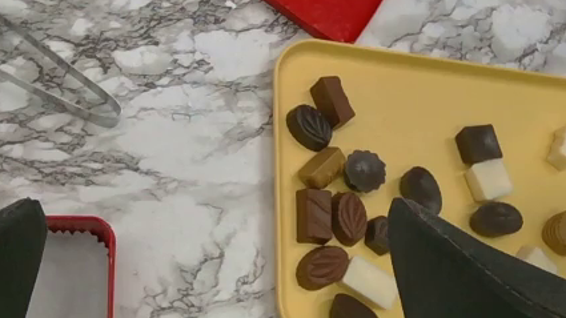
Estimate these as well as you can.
<question>How far forward of the tool tip is the yellow tray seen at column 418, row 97, along the tool axis? A rough figure will do.</question>
<answer>23 centimetres</answer>
<question>The yellow tray - right of the hand or not? Yes or no?</question>
<answer>yes</answer>
<question>Give the straight-line distance between the dark brown oval chocolate seen at column 321, row 270 and the tool tip. A rough figure will do.</question>
<answer>23 centimetres</answer>
